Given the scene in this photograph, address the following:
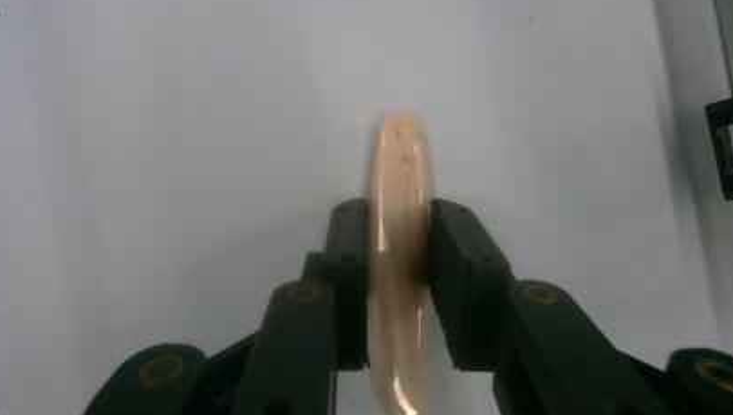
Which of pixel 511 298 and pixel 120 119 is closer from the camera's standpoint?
pixel 511 298

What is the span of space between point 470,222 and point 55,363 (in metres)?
0.123

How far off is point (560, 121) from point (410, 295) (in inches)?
2.62

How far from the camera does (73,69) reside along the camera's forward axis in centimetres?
10.9

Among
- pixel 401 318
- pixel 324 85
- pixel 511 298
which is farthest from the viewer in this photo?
pixel 324 85

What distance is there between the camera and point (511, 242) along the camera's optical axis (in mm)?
112

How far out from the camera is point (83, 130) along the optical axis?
0.361ft

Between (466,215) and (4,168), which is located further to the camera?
(4,168)

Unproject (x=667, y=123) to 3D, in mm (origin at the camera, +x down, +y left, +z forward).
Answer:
(-24, -86, 112)

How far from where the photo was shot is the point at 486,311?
0.231 ft

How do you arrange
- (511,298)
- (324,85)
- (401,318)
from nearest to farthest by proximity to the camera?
1. (511,298)
2. (401,318)
3. (324,85)

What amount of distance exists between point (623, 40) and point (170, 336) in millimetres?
155

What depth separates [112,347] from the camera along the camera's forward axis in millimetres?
112

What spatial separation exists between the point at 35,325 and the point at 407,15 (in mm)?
139

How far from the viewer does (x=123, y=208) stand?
0.111 m

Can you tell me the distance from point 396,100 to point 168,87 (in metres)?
0.065

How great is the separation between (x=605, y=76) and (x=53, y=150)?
15.9cm

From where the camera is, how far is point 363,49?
110 millimetres

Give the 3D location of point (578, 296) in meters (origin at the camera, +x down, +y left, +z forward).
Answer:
(0.026, -0.061, 0.113)

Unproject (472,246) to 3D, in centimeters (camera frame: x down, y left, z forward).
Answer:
(0.7, -2.0, 7.4)

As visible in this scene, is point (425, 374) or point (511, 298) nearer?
point (511, 298)

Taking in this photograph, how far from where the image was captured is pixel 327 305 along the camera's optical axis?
0.064 meters

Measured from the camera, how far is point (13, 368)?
0.112 m
